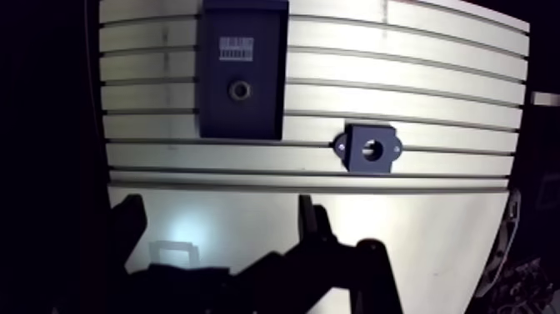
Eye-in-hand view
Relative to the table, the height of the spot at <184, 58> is 0.0cm.
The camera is 49.5cm above the table.
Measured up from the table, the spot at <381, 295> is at 42.1cm.
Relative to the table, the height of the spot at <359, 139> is 2.1cm.
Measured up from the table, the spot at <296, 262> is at 40.5cm.
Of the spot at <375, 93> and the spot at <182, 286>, the spot at <182, 286> is higher.
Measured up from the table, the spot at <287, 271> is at 41.0cm.
